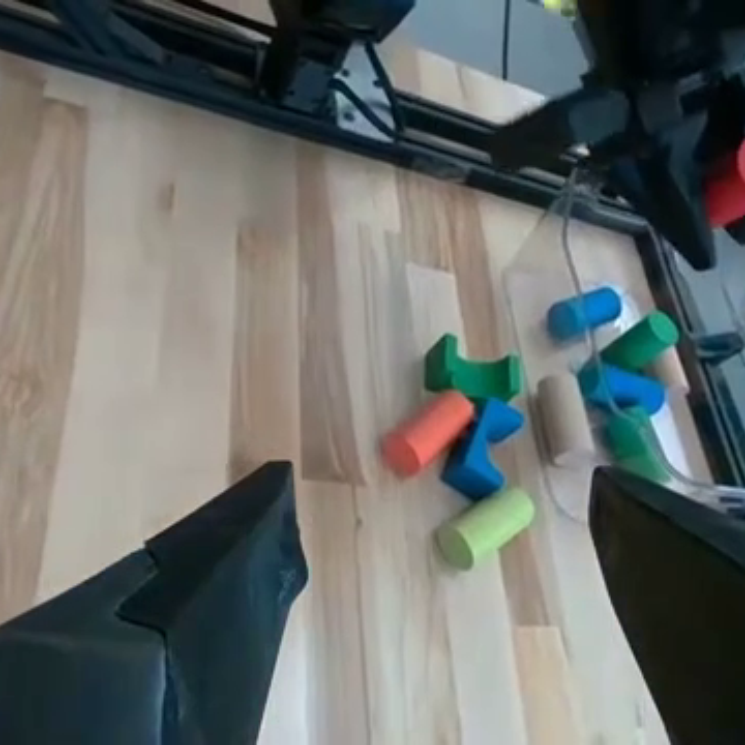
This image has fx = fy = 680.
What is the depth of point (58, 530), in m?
0.325
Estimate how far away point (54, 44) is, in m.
0.451
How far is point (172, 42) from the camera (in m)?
0.498
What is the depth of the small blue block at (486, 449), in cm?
46.0
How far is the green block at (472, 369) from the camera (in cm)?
47.4
